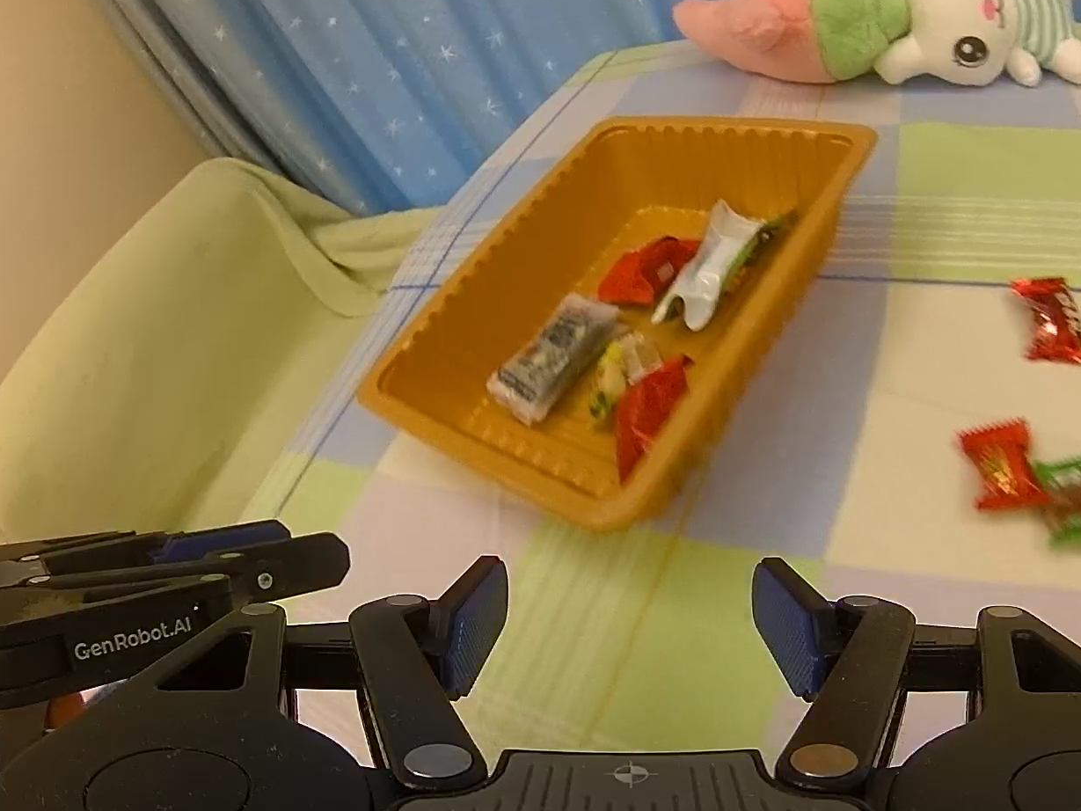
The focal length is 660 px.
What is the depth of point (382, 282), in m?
1.24
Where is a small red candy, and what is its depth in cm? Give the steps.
Position in the image: (648, 402)
Opposite edges: (616, 451), (679, 356)
Size in the image = √((679 - 616)² + (451 - 356)²) = 114 px
Real size ≈ 5.5 cm
Distance = focal length · real size / size in the image = 660 · 5.5 / 114 = 31.8 cm
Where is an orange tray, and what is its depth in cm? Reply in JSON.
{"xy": [639, 179], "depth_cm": 45.8}
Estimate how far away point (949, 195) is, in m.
0.37
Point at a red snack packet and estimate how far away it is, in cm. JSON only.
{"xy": [1059, 339], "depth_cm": 27.4}
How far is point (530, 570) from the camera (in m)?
0.32
